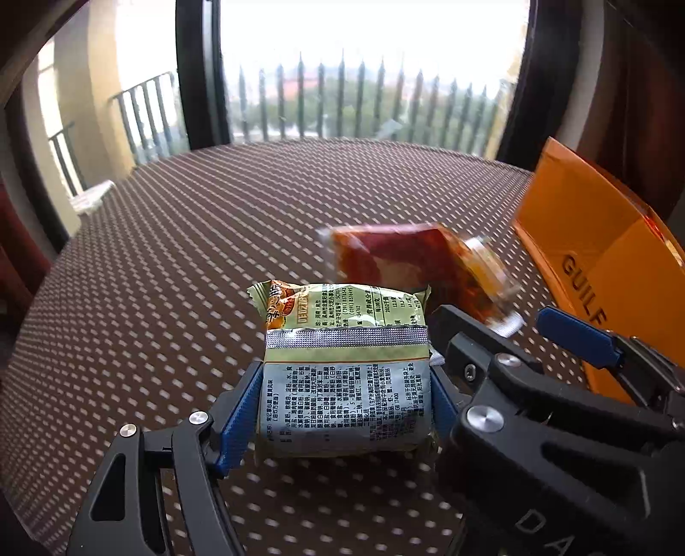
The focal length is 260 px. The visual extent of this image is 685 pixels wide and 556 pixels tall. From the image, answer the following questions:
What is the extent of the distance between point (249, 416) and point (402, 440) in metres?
0.06

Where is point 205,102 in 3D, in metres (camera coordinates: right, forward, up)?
(-0.282, 0.356, 0.391)

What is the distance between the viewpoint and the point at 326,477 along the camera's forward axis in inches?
4.16

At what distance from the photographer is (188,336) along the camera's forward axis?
14.8 cm

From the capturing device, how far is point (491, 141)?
0.52 metres

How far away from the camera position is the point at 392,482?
10.5 cm

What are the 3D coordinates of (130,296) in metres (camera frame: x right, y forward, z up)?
(-0.181, 0.165, 0.002)

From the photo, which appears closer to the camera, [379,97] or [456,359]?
[456,359]

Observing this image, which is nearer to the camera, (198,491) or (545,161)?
(198,491)

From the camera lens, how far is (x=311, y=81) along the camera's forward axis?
1.371 feet

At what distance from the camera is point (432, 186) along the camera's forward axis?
0.29m

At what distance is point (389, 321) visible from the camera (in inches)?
4.40

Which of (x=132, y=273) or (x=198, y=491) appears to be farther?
(x=132, y=273)

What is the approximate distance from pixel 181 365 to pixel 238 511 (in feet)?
0.30

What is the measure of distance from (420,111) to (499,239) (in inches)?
17.95

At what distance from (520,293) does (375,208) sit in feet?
0.51

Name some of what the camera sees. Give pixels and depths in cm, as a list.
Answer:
- green snack pack (343, 385): 10.0 cm
- worktop (171, 257): 19.4 cm

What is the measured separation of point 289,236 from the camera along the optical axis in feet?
0.70
